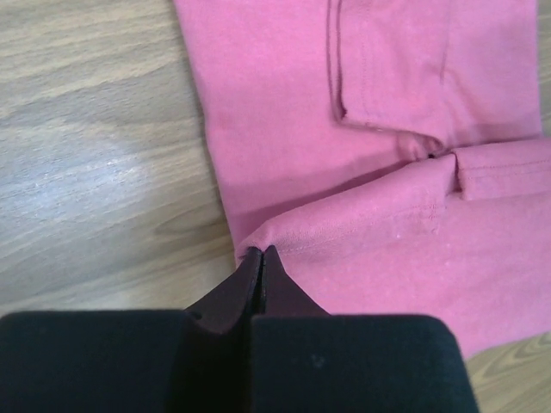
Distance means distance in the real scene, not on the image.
distance the spot at pixel (309, 249) to the spot at pixel (393, 194): 55 millimeters
distance the spot at pixel (64, 60) to the spot at pixel (287, 151): 119 millimeters
distance the spot at pixel (241, 238) to the spot at pixel (38, 181): 105 millimeters
measured depth of the spot at pixel (287, 151): 191 millimeters
sensor-to-spot at pixel (309, 249) distance: 180 millimeters
